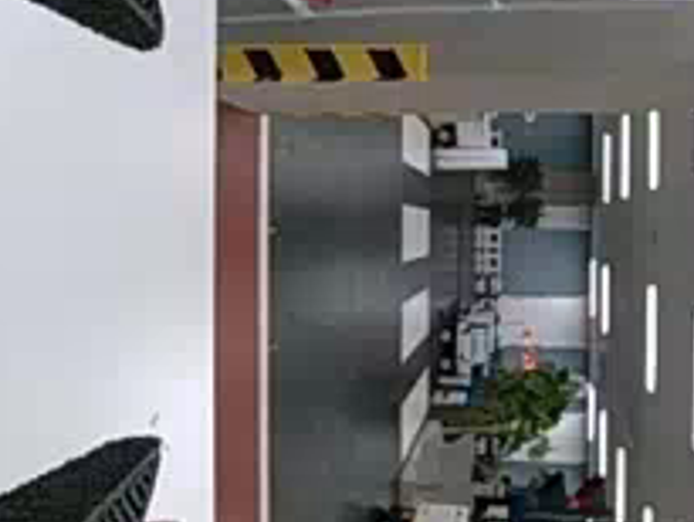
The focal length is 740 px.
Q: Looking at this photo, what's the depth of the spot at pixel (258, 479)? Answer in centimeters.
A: 331.3 cm
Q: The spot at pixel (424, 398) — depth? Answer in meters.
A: 8.555 m
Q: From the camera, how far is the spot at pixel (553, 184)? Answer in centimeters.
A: 1031.0 cm
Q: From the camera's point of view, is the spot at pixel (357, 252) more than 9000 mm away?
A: no
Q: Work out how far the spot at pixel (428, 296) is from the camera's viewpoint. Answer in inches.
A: 341.7 in
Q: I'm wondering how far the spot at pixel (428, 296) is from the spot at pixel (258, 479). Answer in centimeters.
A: 555.9 cm
